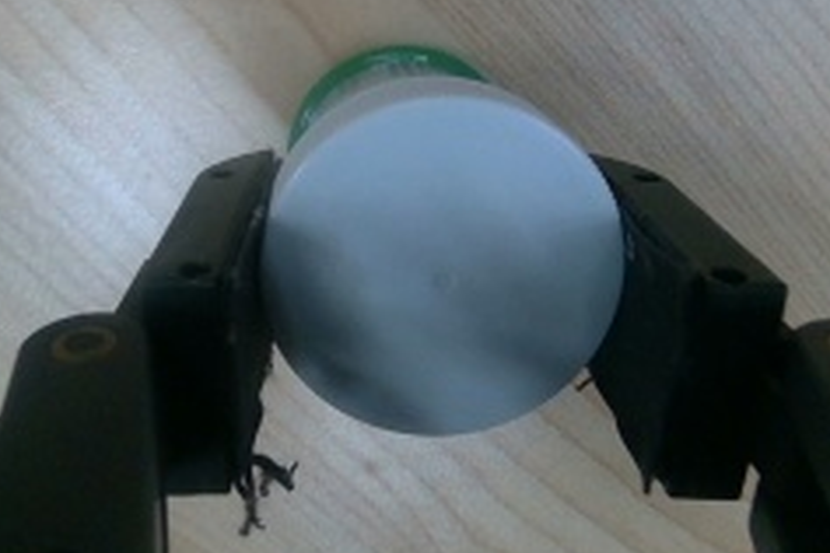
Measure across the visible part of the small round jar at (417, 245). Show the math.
Physical span ≈ 3.9 cm
Endpoints: (279, 176), (605, 339)
Apparent span = √((605 − 279)² + (339 − 176)²) = 364 px
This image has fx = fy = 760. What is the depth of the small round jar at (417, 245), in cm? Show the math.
Depth = focal length × physical span ÷ apparent span = 760 × 3.9 ÷ 364 = 8.1 cm
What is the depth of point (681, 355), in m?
0.072
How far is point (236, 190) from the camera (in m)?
0.091
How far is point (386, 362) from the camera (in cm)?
8.1
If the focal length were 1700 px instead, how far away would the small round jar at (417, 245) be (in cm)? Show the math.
Depth = focal length × physical span ÷ apparent span = 1700 × 3.9 ÷ 364 = 18.2 cm
